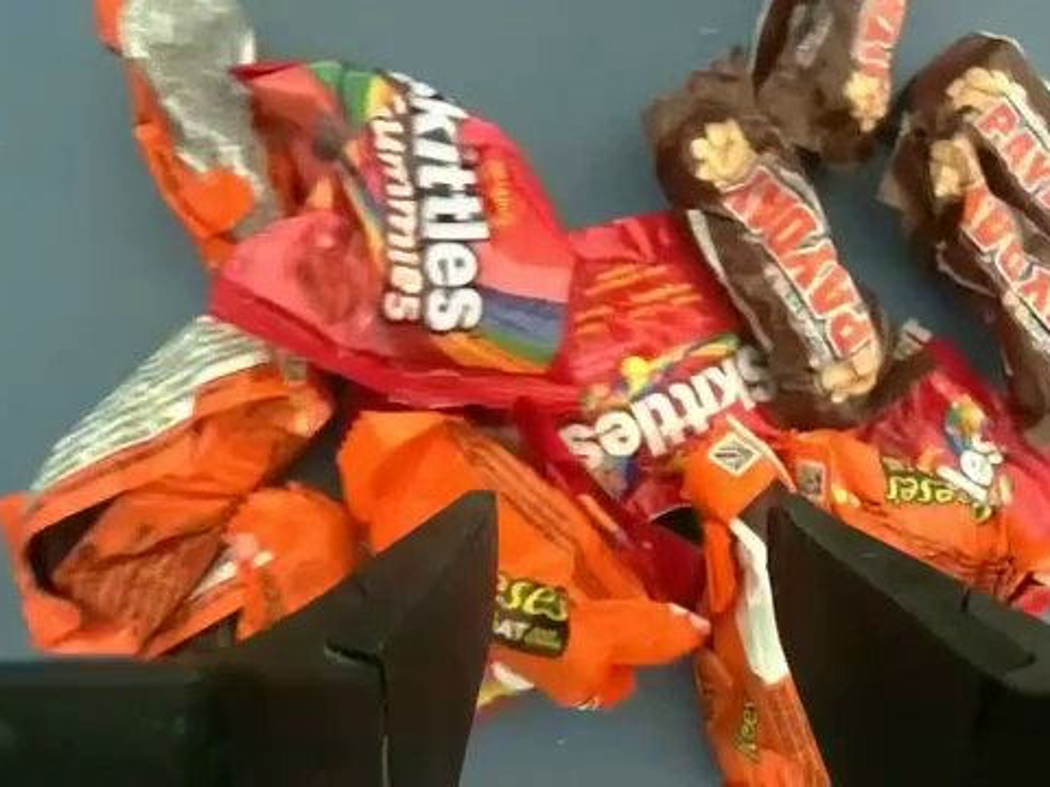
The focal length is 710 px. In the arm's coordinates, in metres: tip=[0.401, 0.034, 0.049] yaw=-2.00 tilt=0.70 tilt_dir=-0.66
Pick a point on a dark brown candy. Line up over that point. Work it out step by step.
Dark brown candy: pixel (978, 95)
Going straight down, the gripper lands at: (603, 539)
Gap right in the picture ≈ 0.109 m
Gap up in the picture ≈ 0.125 m
Picture right, in the arm's axes = (cos(yaw), sin(yaw)) = (cos(-2.00), sin(-2.00)) = (-0.416, -0.909)
Picture up, in the arm's axes = (-sin(yaw), cos(yaw)) = (0.909, -0.416)
Move = gap right × picture right + gap up × picture up = 0.109 × (-0.416, -0.909) + 0.125 × (0.909, -0.416) = (0.068, -0.151) m
Target = tip + move = (0.401, 0.034) + (0.068, -0.151) = (0.469, -0.117) m
Distance to move = √(0.068² + (-0.151)²) = 0.166 m
Lined up before moving (within 0.02 m)? 0.166 ≥ 0.02, so no
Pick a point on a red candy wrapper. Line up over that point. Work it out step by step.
Red candy wrapper: pixel (405, 283)
Going straight down, the gripper lands at: (603, 539)
Gap right in the picture ≈ -0.040 m
Gap up in the picture ≈ 0.048 m
Picture right, in the arm's axes = (cos(yaw), sin(yaw)) = (cos(-2.00), sin(-2.00)) = (-0.416, -0.909)
Picture up, in the arm's axes = (-sin(yaw), cos(yaw)) = (0.909, -0.416)
Move = gap right × picture right + gap up × picture up = -0.040 × (-0.416, -0.909) + 0.048 × (0.909, -0.416) = (0.060, 0.016) m
Target = tip + move = (0.401, 0.034) + (0.060, 0.016) = (0.461, 0.050) m
Distance to move = √(0.060² + 0.016²) = 0.062 m
Lined up before moving (within 0.02 m)? 0.062 ≥ 0.02, so no
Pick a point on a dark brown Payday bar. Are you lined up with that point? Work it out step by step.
Dark brown Payday bar: pixel (731, 175)
Going straight down, the gripper lands at: (603, 539)
Gap right in the picture ≈ 0.032 m
Gap up in the picture ≈ 0.086 m
Picture right, in the arm's axes = (cos(yaw), sin(yaw)) = (cos(-2.00), sin(-2.00)) = (-0.416, -0.909)
Picture up, in the arm's axes = (-sin(yaw), cos(yaw)) = (0.909, -0.416)
Move = gap right × picture right + gap up × picture up = 0.032 × (-0.416, -0.909) + 0.086 × (0.909, -0.416) = (0.065, -0.065) m
Target = tip + move = (0.401, 0.034) + (0.065, -0.065) = (0.466, -0.031) m
Distance to move = √(0.065² + (-0.065)²) = 0.092 m
Lined up (within 0.02 m)? 0.092 ≥ 0.02, so no
